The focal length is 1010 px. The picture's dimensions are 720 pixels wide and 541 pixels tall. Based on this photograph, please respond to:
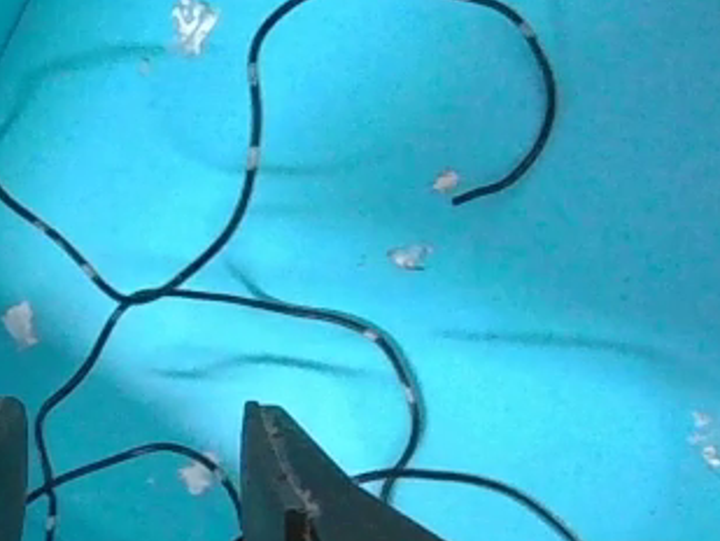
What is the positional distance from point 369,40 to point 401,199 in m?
0.030

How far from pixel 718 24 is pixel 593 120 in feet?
0.079

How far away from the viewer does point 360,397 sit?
0.652ft

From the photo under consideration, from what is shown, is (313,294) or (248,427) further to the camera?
(313,294)

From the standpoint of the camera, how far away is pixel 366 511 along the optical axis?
0.323ft

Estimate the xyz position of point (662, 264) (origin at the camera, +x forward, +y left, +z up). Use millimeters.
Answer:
(187, -51, 1)

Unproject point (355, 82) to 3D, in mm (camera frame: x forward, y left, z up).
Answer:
(191, 2, 35)

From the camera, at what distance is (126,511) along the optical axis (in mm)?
209

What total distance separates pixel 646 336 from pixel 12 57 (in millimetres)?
133

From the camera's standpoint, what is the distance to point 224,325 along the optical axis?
0.201m

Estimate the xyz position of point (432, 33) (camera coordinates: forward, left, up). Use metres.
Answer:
(0.188, -0.012, 0.042)

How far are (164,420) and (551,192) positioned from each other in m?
0.088

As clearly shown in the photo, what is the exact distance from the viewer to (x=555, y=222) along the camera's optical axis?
189 millimetres

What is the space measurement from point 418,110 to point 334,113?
0.050 ft

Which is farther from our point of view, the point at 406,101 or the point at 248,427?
the point at 406,101

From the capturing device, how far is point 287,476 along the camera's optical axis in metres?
0.108

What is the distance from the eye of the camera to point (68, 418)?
0.684 feet

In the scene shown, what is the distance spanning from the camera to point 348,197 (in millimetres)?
194

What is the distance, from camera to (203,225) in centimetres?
19.9
